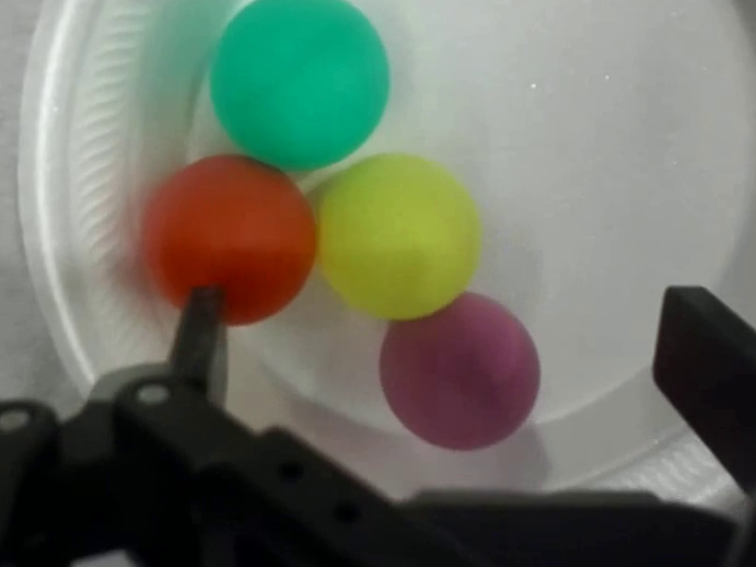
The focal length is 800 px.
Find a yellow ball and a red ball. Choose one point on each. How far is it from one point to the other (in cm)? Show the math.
Yellow ball: at (398, 215), depth ≈ 17.3 cm
Red ball: at (229, 217), depth ≈ 16.6 cm
Gap in the image plane ≈ 3.6 cm
Depth gap = 17.3 − 16.6 = 0.7 cm
Distance = √(gap in the image plane² + depth gap²) = √(3.6² + 0.7²) = 3.7 cm
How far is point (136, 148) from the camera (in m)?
0.180
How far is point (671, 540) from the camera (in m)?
0.089
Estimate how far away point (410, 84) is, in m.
0.202
